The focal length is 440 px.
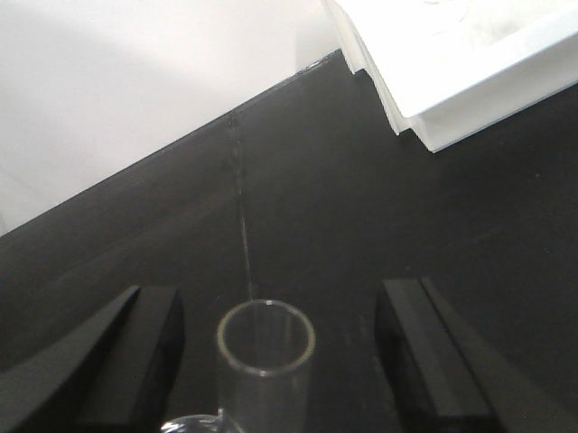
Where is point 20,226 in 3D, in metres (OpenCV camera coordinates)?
(-0.363, 0.035, 0.644)

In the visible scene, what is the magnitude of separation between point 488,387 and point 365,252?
22.7 cm

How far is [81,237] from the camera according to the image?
1.763 feet

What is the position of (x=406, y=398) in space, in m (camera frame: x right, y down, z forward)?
(0.025, 0.037, 0.086)

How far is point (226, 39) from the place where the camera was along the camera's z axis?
0.527m

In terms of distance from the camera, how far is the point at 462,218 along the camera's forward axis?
281 mm

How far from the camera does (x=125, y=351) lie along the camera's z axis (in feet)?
0.297

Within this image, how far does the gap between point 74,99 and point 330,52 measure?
0.315m

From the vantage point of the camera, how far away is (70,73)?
1.737ft

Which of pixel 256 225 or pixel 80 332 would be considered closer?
pixel 80 332

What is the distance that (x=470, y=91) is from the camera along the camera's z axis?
0.299 metres

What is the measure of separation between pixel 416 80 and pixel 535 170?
9.1cm

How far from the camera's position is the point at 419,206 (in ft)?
1.002

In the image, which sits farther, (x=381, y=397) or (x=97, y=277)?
(x=97, y=277)

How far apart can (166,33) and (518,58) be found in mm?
380

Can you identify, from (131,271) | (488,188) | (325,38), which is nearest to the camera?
(488,188)

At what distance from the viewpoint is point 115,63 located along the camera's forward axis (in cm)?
52.9
